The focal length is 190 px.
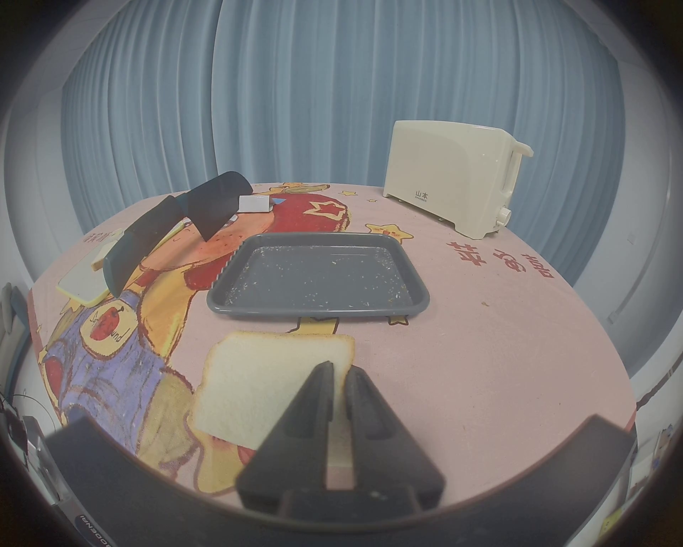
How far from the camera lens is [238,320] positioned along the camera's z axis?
0.362 ft

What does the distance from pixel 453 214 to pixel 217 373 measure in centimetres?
31.9

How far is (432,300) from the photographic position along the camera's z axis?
5.29 inches

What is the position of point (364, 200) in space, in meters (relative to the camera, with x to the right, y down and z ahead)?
(0.044, -0.141, 0.341)

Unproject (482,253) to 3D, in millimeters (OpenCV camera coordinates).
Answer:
(183, -27, 204)

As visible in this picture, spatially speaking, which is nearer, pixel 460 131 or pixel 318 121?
pixel 460 131

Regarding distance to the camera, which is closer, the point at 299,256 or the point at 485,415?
the point at 485,415

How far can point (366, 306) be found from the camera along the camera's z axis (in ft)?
0.41

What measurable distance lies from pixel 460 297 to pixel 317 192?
1.135ft

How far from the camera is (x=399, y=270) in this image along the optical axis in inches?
6.26

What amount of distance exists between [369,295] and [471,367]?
8.4 cm

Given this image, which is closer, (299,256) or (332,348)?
(332,348)

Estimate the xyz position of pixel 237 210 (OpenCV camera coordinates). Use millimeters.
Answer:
(-165, -102, 263)

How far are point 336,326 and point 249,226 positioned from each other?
191 millimetres

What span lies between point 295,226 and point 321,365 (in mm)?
187

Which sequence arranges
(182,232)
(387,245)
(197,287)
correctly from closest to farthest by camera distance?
(197,287)
(387,245)
(182,232)

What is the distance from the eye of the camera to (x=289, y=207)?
0.29 m

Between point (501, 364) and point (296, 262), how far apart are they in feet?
0.58

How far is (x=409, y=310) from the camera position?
11.0 cm

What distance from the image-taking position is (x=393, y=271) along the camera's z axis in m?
0.16

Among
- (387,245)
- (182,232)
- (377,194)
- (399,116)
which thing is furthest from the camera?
(399,116)

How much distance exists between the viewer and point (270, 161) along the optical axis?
844mm

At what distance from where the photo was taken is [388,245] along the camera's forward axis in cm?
18.6
